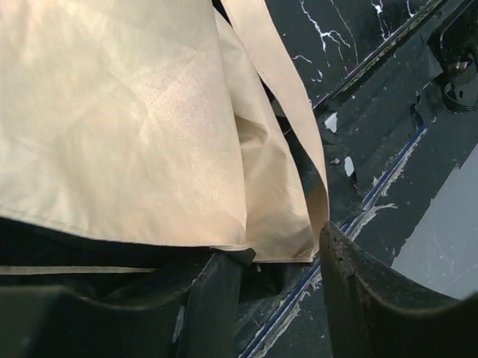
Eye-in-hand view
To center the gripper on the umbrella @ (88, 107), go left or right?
Left.
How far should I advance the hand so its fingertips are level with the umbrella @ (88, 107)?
About 0.3 inches.
